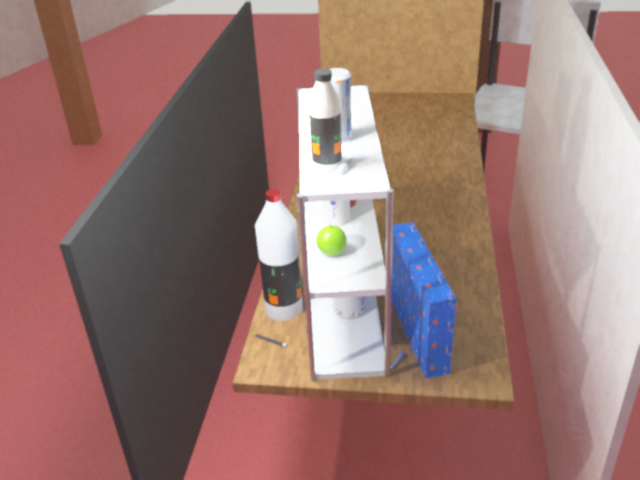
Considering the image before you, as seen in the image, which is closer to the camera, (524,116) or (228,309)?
(228,309)

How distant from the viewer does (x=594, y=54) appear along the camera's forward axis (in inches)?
64.74

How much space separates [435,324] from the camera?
4.378 ft

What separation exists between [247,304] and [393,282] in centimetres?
113.3

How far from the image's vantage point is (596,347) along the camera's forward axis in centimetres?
149.9

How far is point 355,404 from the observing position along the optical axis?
2.176 m

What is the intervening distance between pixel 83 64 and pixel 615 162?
299.9cm

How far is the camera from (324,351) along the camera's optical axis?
4.823 ft

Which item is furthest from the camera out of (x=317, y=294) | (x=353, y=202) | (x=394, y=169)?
(x=394, y=169)

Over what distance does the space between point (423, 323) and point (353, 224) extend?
0.869 feet

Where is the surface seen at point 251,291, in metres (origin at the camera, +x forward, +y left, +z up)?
(2.673, 0.264, -0.198)

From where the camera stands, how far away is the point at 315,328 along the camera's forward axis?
1.532 m

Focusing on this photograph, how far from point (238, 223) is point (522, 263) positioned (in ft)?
3.417

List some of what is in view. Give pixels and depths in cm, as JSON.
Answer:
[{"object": "bottle", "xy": [325, 124], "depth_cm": 118.7}]

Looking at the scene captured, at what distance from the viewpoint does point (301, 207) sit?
1186 mm

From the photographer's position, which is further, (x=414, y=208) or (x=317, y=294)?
(x=414, y=208)

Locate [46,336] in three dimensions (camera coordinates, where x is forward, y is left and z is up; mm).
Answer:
(2508, 987, -348)

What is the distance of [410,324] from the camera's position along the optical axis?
4.833 ft
